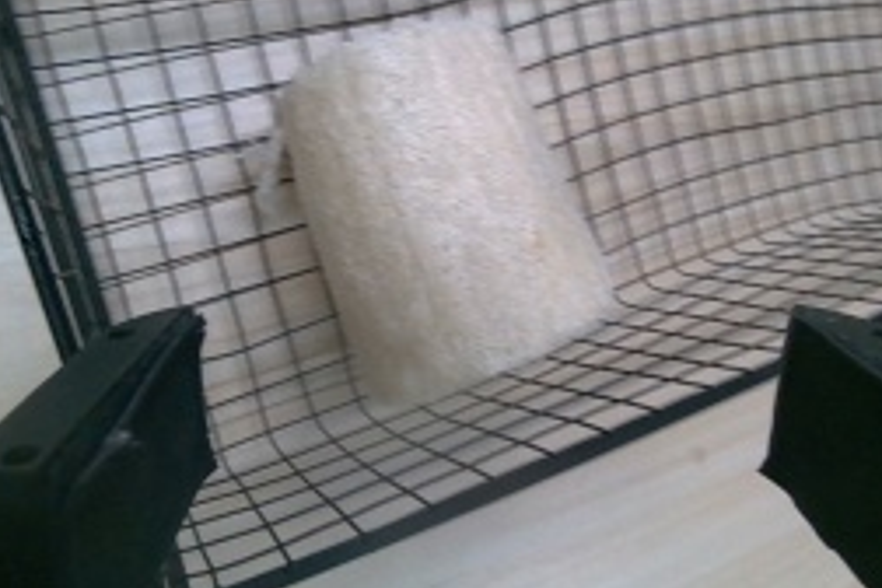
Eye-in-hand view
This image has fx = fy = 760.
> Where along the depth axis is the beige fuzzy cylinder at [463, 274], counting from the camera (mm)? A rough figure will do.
about 158 millimetres
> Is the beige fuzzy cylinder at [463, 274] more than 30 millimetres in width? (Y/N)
Y
